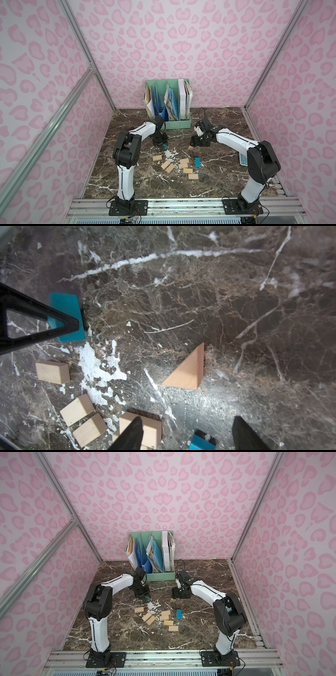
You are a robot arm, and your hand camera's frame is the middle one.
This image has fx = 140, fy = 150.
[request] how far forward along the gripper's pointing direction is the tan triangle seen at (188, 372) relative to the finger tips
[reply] Roughly 44 mm
